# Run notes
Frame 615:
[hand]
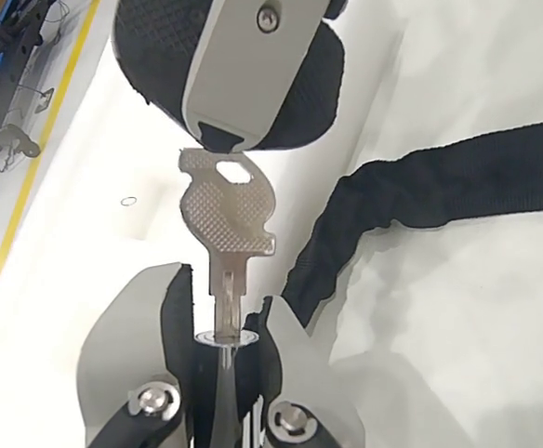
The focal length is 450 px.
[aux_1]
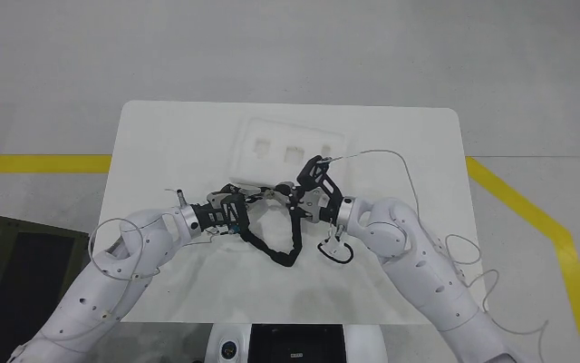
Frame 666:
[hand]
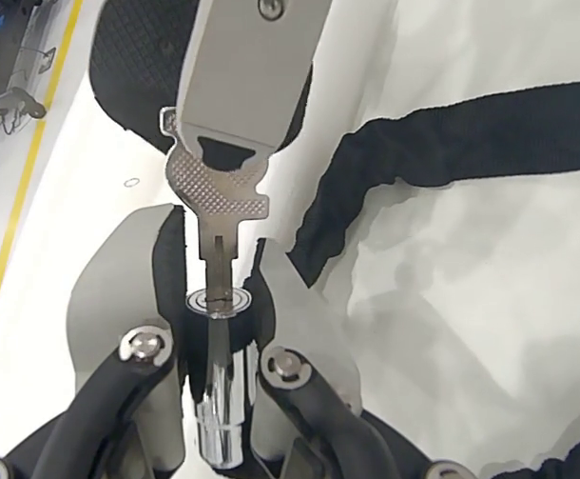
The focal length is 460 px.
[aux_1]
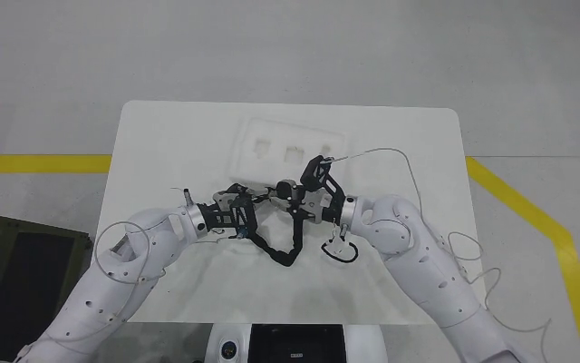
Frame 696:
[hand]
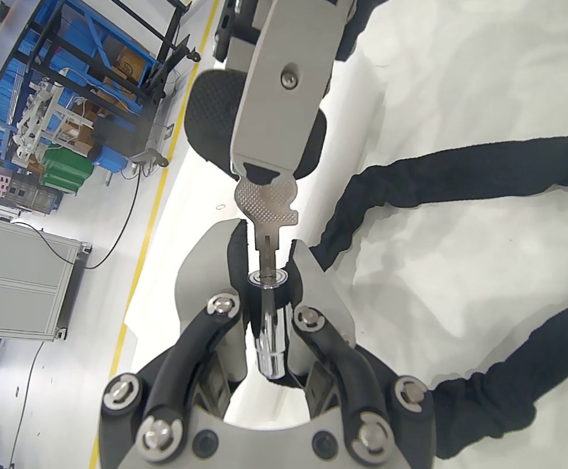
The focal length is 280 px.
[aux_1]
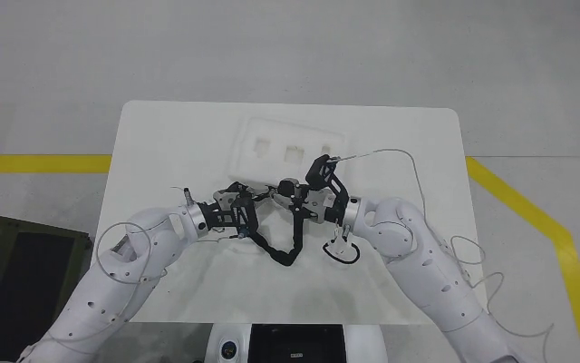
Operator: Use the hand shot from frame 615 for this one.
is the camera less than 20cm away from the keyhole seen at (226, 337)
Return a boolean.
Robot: True
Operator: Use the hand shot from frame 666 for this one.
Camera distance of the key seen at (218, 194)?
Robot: Roughly 10.9cm.
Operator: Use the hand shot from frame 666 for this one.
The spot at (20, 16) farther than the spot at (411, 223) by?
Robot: Roughly 190.2cm.
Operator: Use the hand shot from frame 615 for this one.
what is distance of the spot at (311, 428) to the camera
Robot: Roughly 8.2cm.
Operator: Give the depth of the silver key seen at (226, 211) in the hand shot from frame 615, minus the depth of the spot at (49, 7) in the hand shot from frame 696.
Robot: -197.6cm.
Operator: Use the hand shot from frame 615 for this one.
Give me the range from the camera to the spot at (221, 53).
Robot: Roughly 11.0cm.
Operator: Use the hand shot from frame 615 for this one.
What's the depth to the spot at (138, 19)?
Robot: Roughly 11.7cm.
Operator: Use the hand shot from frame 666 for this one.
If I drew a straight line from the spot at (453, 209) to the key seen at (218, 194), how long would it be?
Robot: Roughly 13.1cm.
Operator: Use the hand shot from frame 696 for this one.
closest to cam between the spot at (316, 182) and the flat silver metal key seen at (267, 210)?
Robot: The flat silver metal key seen at (267, 210).
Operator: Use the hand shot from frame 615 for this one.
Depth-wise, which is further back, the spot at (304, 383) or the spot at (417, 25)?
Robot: The spot at (417, 25).
